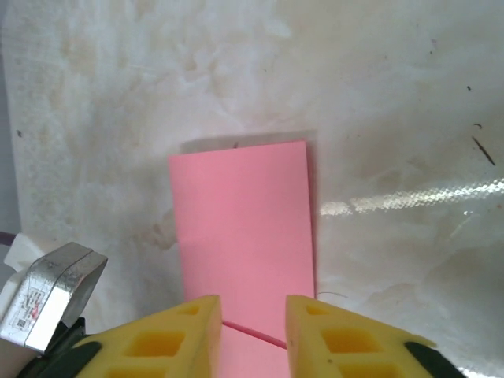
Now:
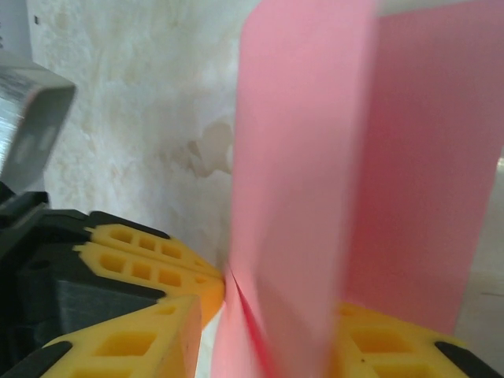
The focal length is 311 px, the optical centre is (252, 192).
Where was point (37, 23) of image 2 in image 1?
[20, 136]
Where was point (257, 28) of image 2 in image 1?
[188, 150]
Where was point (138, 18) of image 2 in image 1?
[109, 138]
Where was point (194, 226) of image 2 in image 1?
[164, 288]
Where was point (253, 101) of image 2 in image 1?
[191, 195]
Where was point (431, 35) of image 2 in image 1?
[272, 157]
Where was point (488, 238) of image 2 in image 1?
[316, 262]
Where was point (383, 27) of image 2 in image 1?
[251, 152]
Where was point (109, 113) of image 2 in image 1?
[89, 207]
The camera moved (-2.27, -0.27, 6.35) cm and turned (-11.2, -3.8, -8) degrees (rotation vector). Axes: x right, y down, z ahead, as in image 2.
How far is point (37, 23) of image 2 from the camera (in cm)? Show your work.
Match in image 1: (20, 136)
Lens distortion: small
With the camera's turn undone = (20, 136) rotated by (11.2, 3.8, 8) degrees = (51, 43)
Parallax in y = 43 - 23 = 20 px
Pixels from centre = 43 - 192 = -149 px
Depth = (focal length * move down - pixels from centre * move ahead) / parallax = (311 * (-0.27) - (-149) * 6.35) / 20 = (-83.97 - (-946.15)) / 20 = 862.18 / 20 = 43.1 cm
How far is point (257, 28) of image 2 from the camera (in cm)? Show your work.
Match in image 1: (188, 150)
Lens distortion: small
With the camera's turn undone = (188, 150) rotated by (11.2, 3.8, 8) degrees = (218, 79)
Parallax in y = 79 - 28 = 51 px
Pixels from centre = 79 - 192 = -113 px
Depth = (focal length * move down - pixels from centre * move ahead) / parallax = (311 * (-0.27) - (-113) * 6.35) / 51 = (-83.97 - (-717.55)) / 51 = 633.58 / 51 = 12.4 cm
